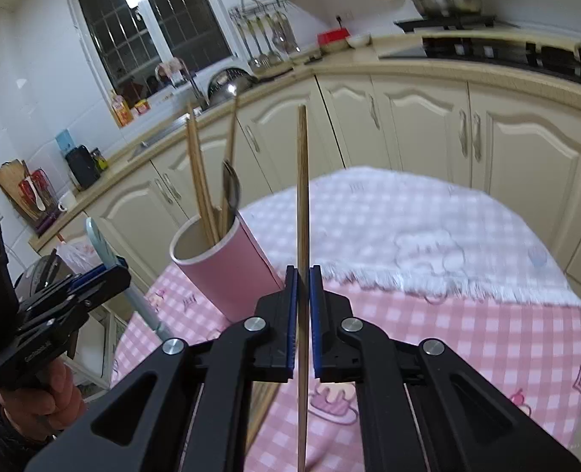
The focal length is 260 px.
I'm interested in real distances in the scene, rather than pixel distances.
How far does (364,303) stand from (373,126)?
0.920 meters

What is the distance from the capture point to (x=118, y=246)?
112.1 cm

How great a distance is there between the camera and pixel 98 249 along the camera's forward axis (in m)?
0.151

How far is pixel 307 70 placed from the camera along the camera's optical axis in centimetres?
107.1

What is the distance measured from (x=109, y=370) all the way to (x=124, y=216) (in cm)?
69.9

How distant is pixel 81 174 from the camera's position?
3.506 feet

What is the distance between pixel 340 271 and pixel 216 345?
22.6cm

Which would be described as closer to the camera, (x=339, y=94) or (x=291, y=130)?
(x=339, y=94)

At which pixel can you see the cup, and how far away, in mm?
(225, 273), 234 mm

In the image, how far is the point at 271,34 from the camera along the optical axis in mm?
1360

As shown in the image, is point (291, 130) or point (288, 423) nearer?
point (288, 423)

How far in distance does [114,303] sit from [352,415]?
151.2 centimetres

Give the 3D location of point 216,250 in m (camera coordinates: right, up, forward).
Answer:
(-0.063, -0.013, 0.220)

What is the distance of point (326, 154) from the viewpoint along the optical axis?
135.6cm

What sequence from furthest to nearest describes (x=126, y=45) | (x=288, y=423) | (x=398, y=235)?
(x=126, y=45)
(x=398, y=235)
(x=288, y=423)

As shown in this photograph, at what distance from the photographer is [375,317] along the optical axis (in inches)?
9.23

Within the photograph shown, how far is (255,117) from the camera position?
3.622 feet

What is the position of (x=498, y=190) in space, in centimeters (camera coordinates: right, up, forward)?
(59.0, 11.3, 56.9)
